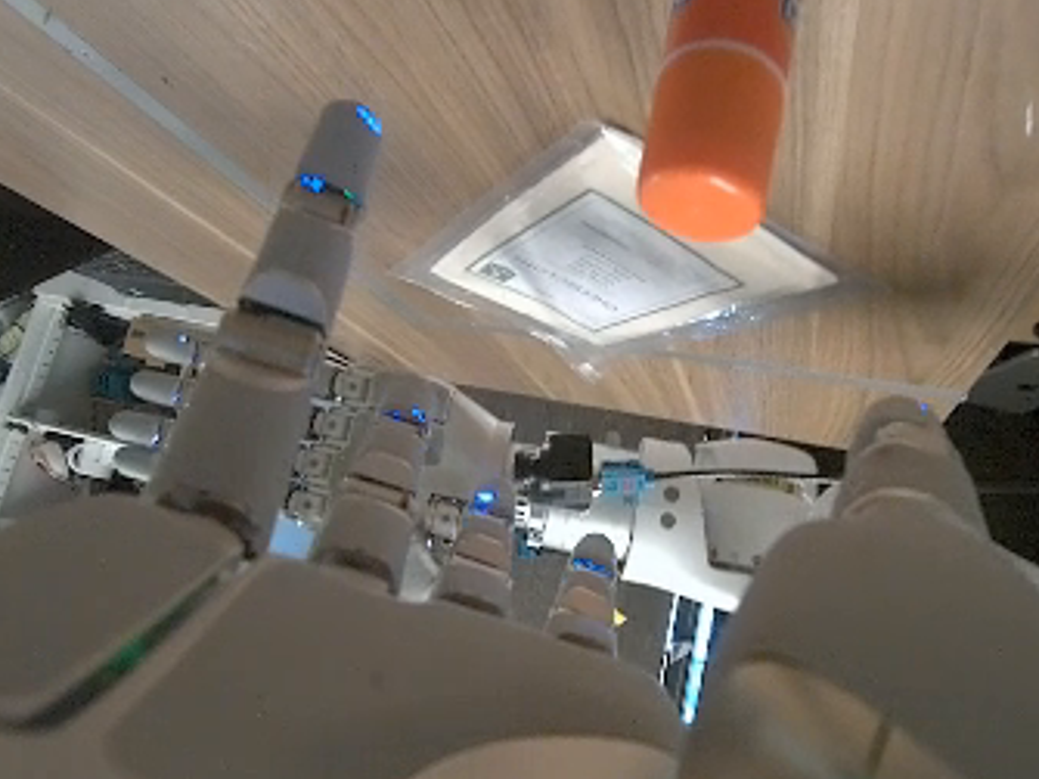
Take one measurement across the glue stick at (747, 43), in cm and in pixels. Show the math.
Actual span ≈ 2.5 cm
Opposite edges: (668, 29), (793, 52)
Apparent span = sqrt((793 - 668)^2 + (52 - 29)^2) = 127 px
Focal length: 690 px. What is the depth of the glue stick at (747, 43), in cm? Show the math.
Depth = focal length * actual span / apparent span = 690 * 2.5 / 127 = 13.6 cm
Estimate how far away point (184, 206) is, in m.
0.492
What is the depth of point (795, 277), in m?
0.380
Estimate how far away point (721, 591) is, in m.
0.346
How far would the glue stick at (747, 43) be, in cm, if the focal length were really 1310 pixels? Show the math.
Depth = focal length * actual span / apparent span = 1310 * 2.5 / 127 = 25.8 cm
